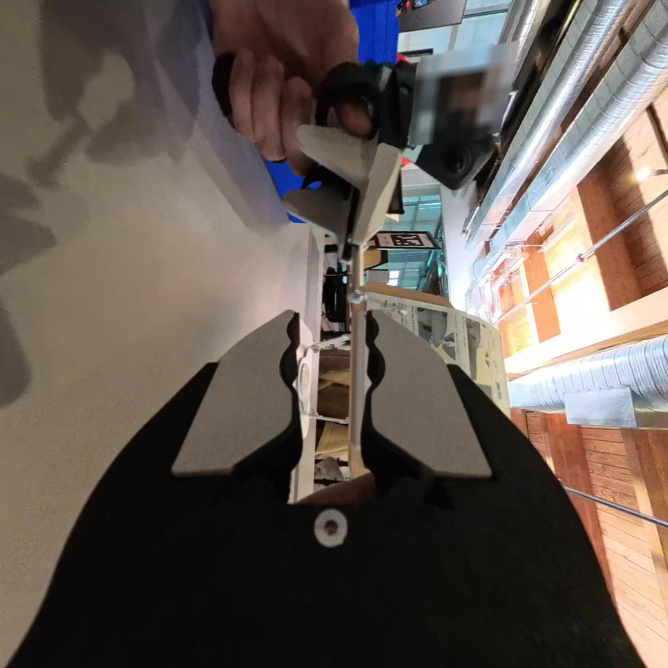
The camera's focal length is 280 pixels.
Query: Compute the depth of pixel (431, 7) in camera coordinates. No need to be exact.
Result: 2.9m
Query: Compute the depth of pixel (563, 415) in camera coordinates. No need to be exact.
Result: 3.6m
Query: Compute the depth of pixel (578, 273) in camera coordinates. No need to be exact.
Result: 3.5m
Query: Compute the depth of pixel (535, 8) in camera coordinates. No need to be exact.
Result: 3.2m
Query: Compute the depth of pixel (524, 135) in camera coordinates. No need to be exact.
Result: 3.4m
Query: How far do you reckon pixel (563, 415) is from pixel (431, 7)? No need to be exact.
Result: 4.9m
